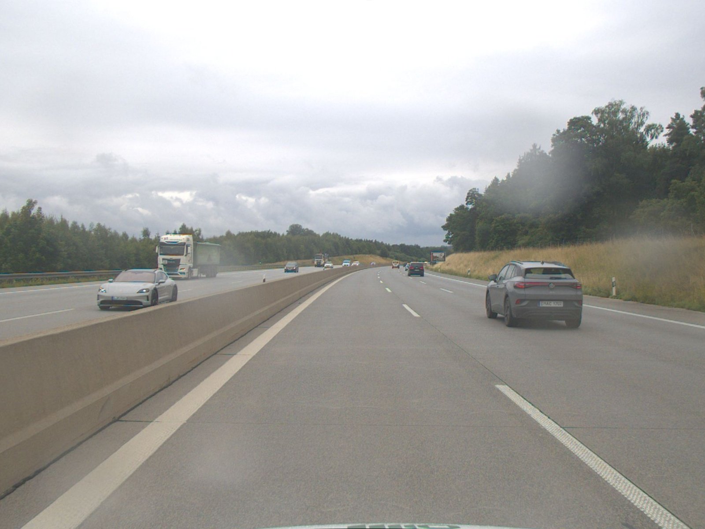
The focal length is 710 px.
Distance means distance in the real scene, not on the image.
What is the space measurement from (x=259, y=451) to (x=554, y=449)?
245cm

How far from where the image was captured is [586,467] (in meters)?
5.45

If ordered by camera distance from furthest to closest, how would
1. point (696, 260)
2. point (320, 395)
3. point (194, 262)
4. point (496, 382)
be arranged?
point (194, 262)
point (696, 260)
point (496, 382)
point (320, 395)

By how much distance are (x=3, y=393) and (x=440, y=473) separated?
10.2 ft

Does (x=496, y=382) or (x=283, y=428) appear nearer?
(x=283, y=428)

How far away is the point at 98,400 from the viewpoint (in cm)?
642

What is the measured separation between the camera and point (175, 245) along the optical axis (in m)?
63.4

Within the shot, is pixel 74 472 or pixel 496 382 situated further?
pixel 496 382

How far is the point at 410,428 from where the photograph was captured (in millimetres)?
6676

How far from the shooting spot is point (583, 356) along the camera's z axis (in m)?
11.9

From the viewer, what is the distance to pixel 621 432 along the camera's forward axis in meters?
6.48

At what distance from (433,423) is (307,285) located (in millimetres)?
27913

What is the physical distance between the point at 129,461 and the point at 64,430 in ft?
2.08

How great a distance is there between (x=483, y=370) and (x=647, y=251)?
41.6 m

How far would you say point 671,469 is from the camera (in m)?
5.26

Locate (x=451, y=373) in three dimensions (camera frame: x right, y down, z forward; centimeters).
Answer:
(139, 146, 997)

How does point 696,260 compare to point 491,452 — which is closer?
point 491,452

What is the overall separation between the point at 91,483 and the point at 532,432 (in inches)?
148

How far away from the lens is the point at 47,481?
4.97 metres

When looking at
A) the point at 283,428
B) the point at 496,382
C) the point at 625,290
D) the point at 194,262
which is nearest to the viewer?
the point at 283,428

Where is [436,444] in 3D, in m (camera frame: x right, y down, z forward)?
(0.71, 1.46, 6.05)

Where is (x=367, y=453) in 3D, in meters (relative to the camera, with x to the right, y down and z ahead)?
(0.12, 1.47, 5.78)

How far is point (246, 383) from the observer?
8.92 metres
